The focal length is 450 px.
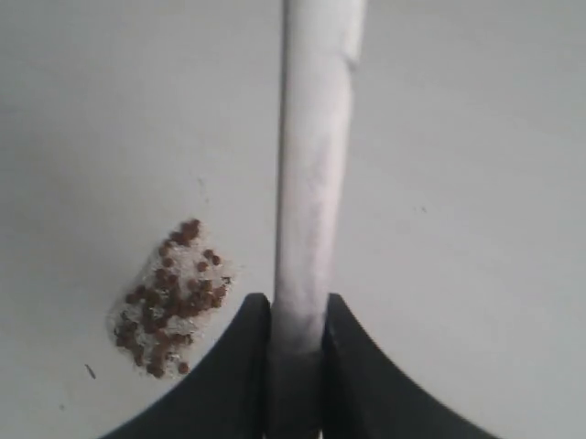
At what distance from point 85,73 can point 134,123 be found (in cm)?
8.8

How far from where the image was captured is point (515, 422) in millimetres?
271

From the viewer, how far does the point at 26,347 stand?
361 mm

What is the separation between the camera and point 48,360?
0.353 meters

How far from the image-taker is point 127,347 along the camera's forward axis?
338mm

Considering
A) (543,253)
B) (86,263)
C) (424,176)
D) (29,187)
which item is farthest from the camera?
(29,187)

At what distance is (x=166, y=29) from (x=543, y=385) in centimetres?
42.8

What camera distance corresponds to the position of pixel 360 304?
0.314 m

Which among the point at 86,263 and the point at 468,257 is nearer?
the point at 468,257

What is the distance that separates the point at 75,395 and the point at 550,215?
1.191 feet

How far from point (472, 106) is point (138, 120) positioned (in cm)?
28.6

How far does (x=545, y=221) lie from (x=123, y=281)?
313 millimetres

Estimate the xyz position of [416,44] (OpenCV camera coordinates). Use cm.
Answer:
(10.4, -13.1, 37.8)

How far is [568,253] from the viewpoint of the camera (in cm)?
29.7

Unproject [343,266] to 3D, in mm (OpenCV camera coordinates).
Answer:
(38, 47, 326)

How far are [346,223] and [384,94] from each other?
4.47 inches

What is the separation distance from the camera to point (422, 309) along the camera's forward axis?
30.4cm

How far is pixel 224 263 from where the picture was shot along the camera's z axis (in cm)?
34.6

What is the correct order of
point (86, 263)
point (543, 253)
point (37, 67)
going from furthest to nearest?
point (37, 67), point (86, 263), point (543, 253)

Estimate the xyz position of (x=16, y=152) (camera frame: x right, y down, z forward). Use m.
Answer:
(-0.261, -0.047, 0.432)

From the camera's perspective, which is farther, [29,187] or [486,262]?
[29,187]

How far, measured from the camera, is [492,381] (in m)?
0.281
